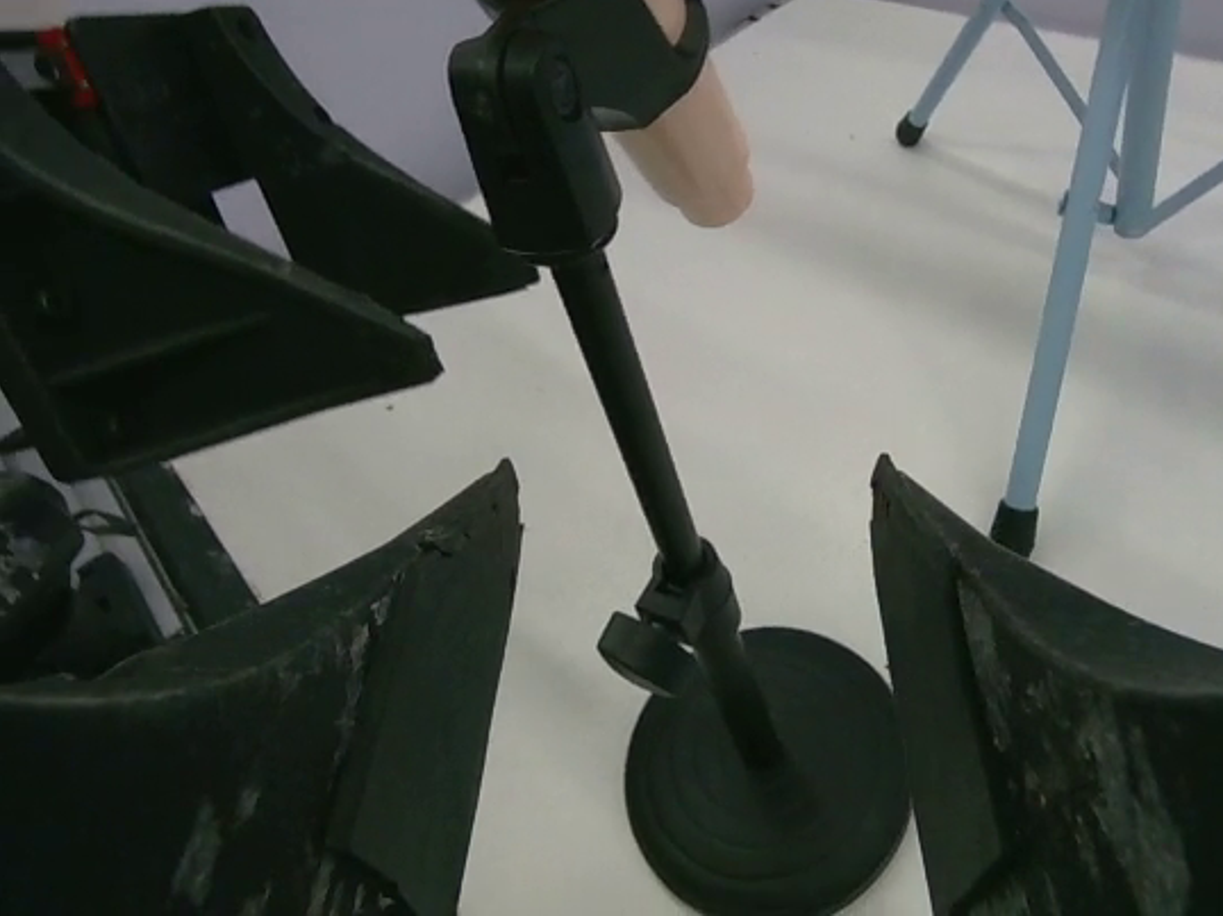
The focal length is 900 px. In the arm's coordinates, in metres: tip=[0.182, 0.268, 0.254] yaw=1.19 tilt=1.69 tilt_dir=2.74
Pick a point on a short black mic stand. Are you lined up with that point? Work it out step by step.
Short black mic stand: at (762, 773)
Where the gripper would land if lowered vertically: below the image
Gap right in the image ~ -0.029 m
Gap up in the image ~ 0.052 m
Image right, in the arm's axes = (cos(yaw), sin(yaw)) = (cos(1.19), sin(1.19)) = (0.372, 0.928)
Image up, in the arm's axes = (-sin(yaw), cos(yaw)) = (-0.928, 0.372)
Move = gap right * image right + gap up * image up = -0.029 * (0.372, 0.928) + 0.052 * (-0.928, 0.372) = (-0.059, -0.008) m
Goal = tip + move = (0.182, 0.268) + (-0.059, -0.008) = (0.123, 0.260) m
Distance to move = sqrt((-0.059)**2 + (-0.008)**2) = 0.060 m
Lined up (within 0.02 m)? 0.060 >= 0.02, so no
